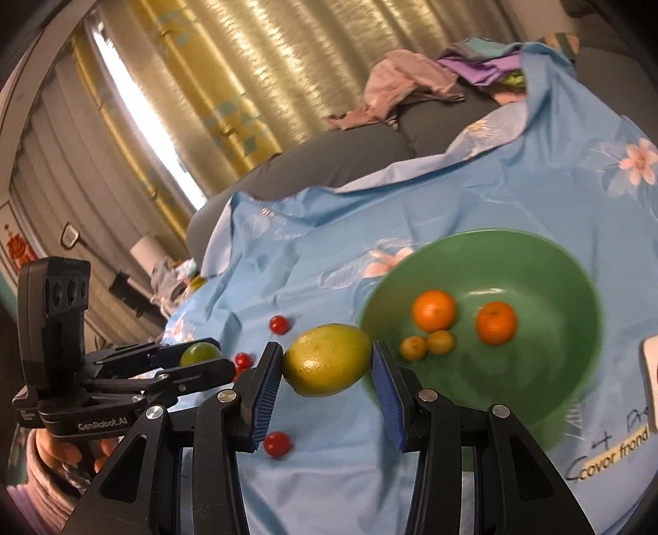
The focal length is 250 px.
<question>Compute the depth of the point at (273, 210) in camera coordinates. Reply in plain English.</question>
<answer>Its depth is about 0.604 m.</answer>
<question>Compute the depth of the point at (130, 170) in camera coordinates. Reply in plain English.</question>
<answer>Its depth is about 0.970 m.</answer>
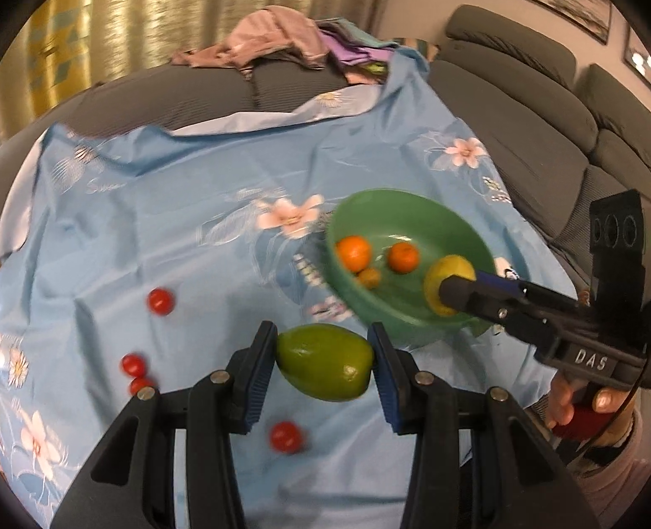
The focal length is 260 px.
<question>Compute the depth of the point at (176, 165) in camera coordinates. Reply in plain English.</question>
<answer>Its depth is about 0.426 m.</answer>
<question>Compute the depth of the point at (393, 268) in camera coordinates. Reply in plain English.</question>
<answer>Its depth is about 0.320 m.</answer>
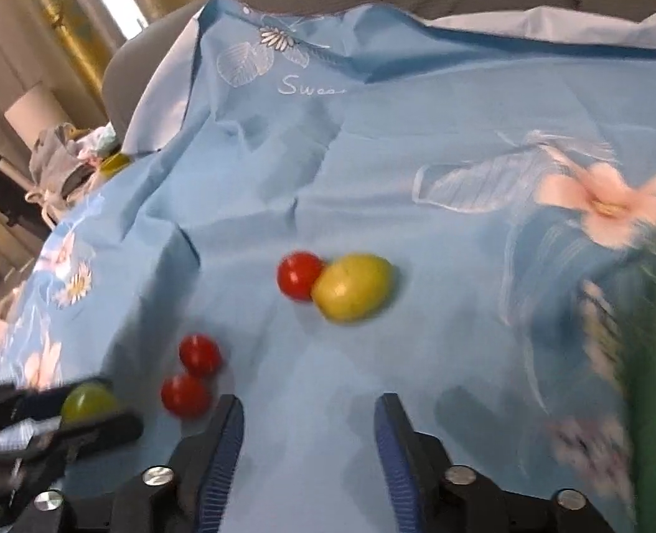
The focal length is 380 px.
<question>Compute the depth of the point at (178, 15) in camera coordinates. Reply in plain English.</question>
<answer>Its depth is about 0.496 m.</answer>
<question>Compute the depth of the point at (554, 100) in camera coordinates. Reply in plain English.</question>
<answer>Its depth is about 0.289 m.</answer>
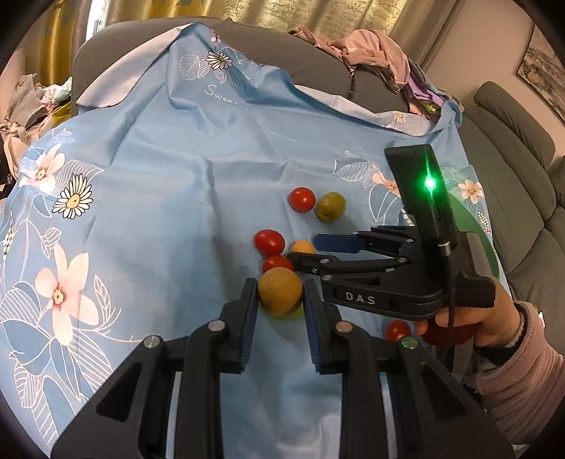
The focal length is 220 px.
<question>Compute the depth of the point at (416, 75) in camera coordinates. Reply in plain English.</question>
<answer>Its depth is about 0.512 m.</answer>
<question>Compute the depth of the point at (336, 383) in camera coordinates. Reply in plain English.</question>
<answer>Its depth is about 0.140 m.</answer>
